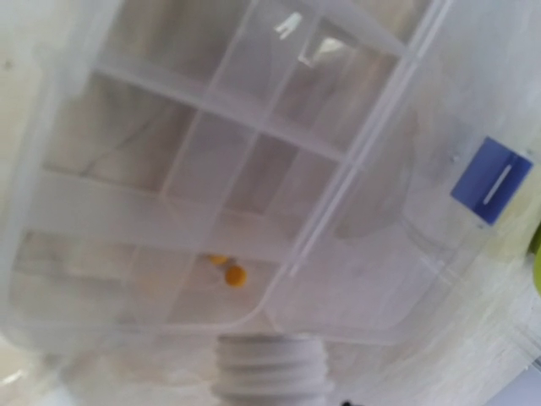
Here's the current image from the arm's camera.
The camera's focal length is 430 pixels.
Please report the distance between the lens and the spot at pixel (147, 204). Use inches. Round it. roughly 4 in
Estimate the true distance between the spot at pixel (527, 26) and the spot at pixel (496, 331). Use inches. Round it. roughly 11 in
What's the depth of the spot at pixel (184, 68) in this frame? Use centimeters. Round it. roughly 8 cm
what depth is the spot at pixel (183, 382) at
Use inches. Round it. roughly 5 in
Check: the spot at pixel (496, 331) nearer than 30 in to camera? yes
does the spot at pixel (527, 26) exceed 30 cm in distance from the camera no
